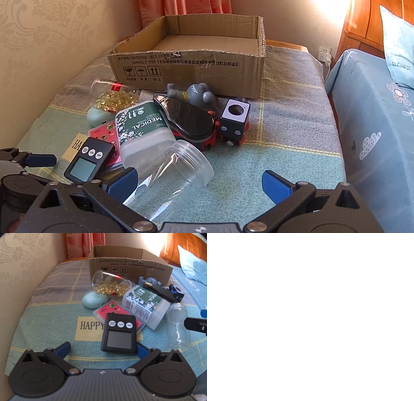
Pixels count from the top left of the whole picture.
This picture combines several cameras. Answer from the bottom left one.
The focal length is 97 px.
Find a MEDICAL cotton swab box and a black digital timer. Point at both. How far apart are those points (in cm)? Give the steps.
MEDICAL cotton swab box: pixel (145, 304), depth ≈ 15.1 cm
Black digital timer: pixel (119, 332), depth ≈ 14.3 cm
Gap across the image ≈ 6.5 cm
Depth gap = 15.1 - 14.3 = 0.8 cm
Total distance = √(gap across the image² + depth gap²) = √(6.5² + 0.8²) = 6.5 cm
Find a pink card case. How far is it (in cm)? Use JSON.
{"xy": [110, 308], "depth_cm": 18.5}
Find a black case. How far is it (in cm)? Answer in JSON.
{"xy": [160, 291], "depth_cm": 17.1}
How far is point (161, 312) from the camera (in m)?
0.138
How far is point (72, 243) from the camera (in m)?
0.408
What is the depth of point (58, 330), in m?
0.169
